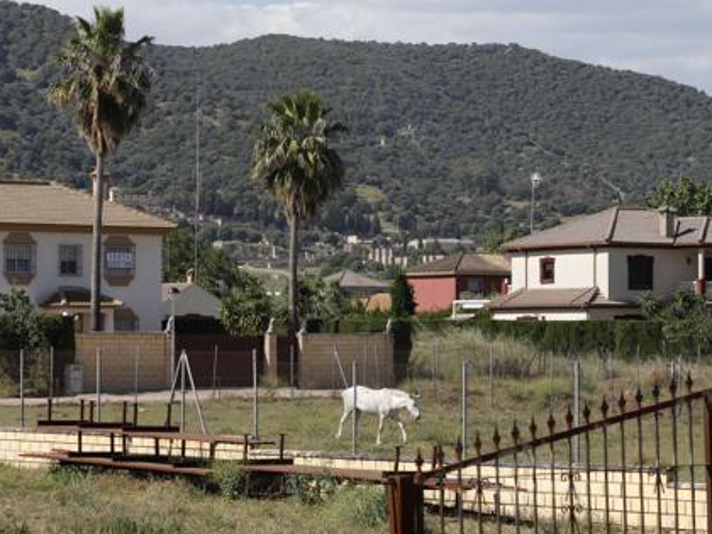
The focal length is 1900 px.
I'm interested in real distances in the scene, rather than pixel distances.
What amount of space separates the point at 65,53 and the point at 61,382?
51.8 ft

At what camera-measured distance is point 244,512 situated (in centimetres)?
2413

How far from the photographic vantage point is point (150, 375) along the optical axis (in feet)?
191

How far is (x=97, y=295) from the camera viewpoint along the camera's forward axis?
63.5 metres

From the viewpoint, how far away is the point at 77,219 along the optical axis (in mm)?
68785

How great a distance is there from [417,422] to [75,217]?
103 feet

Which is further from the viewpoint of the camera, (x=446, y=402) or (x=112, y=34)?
(x=112, y=34)

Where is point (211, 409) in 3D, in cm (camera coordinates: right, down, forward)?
(-355, 348, 4648)

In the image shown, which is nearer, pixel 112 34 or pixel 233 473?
pixel 233 473

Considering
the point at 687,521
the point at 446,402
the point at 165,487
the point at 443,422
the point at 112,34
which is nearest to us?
the point at 687,521

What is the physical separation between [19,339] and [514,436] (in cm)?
4654

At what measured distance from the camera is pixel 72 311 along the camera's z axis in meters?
66.7

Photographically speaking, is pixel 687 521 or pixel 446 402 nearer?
pixel 687 521

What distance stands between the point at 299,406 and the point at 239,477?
71.7 feet

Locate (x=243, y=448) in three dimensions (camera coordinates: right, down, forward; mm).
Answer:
(-1704, 2742, 28724)

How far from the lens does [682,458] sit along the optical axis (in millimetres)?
30808

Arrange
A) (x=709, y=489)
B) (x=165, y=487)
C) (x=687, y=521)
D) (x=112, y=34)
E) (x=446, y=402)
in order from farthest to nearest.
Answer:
1. (x=112, y=34)
2. (x=446, y=402)
3. (x=165, y=487)
4. (x=687, y=521)
5. (x=709, y=489)

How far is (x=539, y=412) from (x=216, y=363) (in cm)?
1238

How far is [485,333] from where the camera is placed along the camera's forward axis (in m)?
68.1

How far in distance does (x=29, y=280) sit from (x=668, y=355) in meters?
22.4

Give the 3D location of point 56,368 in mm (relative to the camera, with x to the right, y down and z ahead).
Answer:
(-8278, 2814, 52563)

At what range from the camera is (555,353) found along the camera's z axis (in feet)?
214

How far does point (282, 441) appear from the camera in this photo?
26.4 m
